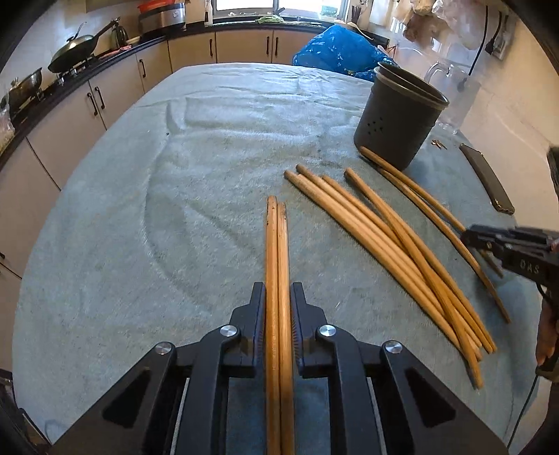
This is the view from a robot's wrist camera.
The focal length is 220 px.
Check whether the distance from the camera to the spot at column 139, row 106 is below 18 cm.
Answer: Nope.
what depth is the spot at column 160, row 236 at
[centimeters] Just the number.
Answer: 14.2
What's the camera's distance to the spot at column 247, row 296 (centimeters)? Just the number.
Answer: 12.7
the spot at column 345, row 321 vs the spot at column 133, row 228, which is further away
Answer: spot at column 133, row 228
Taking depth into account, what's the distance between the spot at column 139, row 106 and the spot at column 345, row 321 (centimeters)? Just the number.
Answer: 40.0
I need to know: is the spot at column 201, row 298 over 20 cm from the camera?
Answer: Nope.
